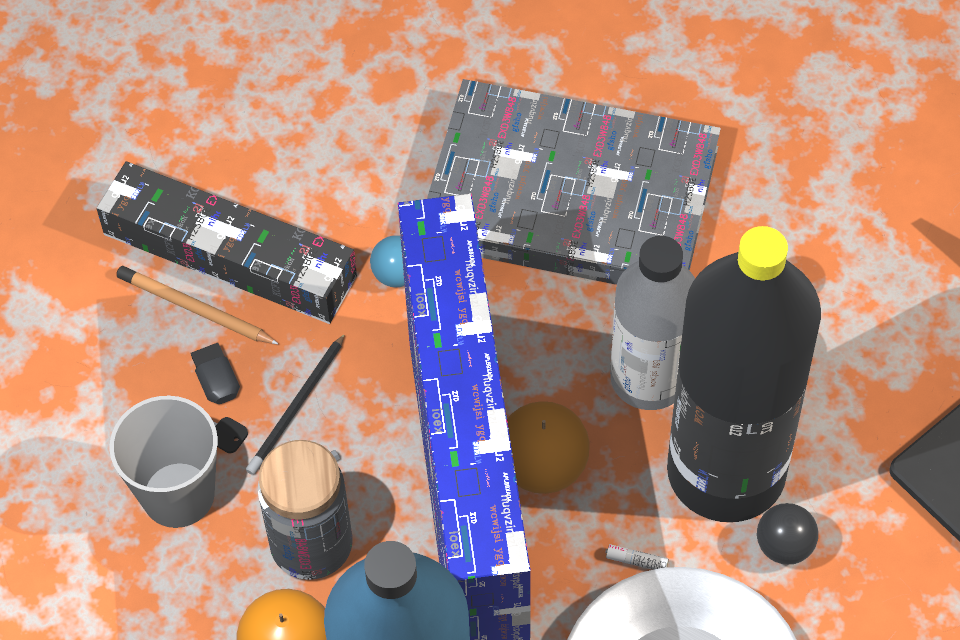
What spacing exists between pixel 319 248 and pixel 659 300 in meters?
0.289

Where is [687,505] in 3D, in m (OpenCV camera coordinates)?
(0.151, 0.135, 1.746)

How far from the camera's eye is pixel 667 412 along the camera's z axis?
5.863 feet

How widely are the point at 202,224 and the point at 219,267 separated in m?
0.035

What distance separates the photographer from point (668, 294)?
1667mm

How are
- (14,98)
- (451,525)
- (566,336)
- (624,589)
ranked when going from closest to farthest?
(451,525) → (624,589) → (566,336) → (14,98)

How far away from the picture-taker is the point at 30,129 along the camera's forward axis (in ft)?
6.308

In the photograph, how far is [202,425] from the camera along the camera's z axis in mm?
1711

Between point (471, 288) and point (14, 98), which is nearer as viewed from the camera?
point (471, 288)

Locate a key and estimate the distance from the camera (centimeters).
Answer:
[229,434], 178.0 centimeters

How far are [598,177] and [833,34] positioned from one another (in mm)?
251

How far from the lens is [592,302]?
183.5 cm

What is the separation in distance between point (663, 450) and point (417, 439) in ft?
0.597

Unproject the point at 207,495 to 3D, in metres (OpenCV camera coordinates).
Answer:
(-0.195, 0.126, 1.721)

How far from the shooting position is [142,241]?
1.851m

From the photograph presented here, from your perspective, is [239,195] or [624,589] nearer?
[624,589]

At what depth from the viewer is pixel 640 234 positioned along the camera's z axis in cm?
183.3

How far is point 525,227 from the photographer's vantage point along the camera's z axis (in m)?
1.838
